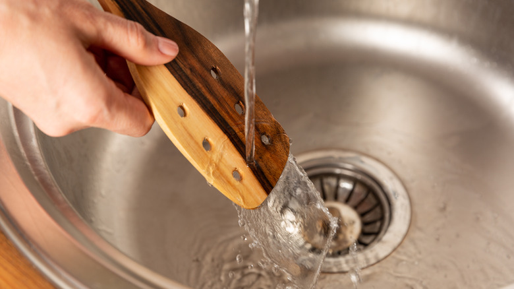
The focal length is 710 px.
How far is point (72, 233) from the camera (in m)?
0.472
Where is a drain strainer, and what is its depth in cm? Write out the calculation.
Position in the image: (358, 206)
Opposite edges: (336, 150), (379, 260)
Size in pixels = sqrt((379 - 336)^2 + (260 - 150)^2) = 118 px
Real size ≈ 10.5 cm
Depth = focal length * real size / size in pixels = 710 * 10.5 / 118 = 63.2 cm
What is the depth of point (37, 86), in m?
0.452
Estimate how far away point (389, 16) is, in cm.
70.7
